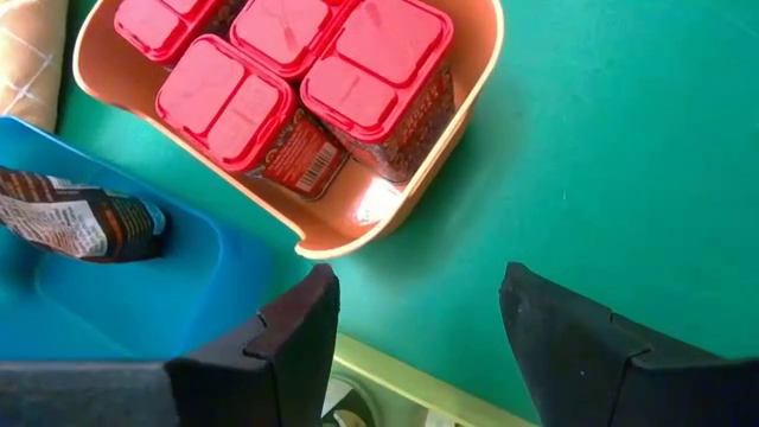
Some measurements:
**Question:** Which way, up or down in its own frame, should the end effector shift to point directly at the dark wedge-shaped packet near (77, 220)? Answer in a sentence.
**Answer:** In the tool frame, the vertical direction toward the dark wedge-shaped packet near (77, 220) is down.

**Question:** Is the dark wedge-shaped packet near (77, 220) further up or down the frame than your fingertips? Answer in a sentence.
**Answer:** The dark wedge-shaped packet near (77, 220) is further up in the frame.

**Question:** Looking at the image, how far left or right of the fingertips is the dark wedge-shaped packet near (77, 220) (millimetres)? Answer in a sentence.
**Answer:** Measured sideways from the fingers, the position of the dark wedge-shaped packet near (77, 220) is 186 millimeters left.

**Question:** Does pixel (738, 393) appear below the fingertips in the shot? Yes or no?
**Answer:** Yes.

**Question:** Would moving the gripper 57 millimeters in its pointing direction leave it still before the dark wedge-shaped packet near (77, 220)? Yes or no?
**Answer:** yes

